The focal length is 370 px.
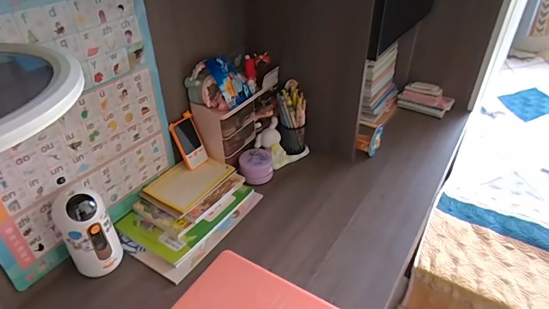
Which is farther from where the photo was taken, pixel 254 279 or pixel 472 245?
pixel 472 245

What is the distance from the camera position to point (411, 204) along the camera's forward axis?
0.818 m

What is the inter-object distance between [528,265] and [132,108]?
3.602 ft

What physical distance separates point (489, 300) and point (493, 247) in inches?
7.34

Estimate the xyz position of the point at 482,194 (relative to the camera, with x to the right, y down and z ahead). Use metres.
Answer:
(0.684, 0.130, 1.221)

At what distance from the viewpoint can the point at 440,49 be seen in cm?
106.8

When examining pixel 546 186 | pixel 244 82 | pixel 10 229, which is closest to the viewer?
pixel 10 229

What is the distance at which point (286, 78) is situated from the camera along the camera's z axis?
94.4 cm

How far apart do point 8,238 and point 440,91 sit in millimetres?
1101

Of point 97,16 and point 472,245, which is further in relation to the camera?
point 472,245

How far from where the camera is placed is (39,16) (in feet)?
1.740

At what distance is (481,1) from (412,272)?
2.425ft

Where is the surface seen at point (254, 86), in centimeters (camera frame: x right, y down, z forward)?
(-4.7, -16.5, 89.2)

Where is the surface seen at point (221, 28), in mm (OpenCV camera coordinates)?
(-129, -309, 906)

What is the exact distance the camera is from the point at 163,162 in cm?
84.4

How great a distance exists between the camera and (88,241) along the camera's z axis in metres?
0.647

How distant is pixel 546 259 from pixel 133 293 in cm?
106.2

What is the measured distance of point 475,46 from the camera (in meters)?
1.011

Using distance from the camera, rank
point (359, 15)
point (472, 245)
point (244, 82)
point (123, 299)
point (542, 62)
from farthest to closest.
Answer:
point (542, 62) > point (472, 245) > point (244, 82) > point (359, 15) > point (123, 299)

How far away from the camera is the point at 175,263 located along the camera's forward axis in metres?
0.711

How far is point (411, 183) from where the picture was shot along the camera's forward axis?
87.4 cm

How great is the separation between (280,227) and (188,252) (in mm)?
194

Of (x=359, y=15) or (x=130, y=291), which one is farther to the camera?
(x=359, y=15)
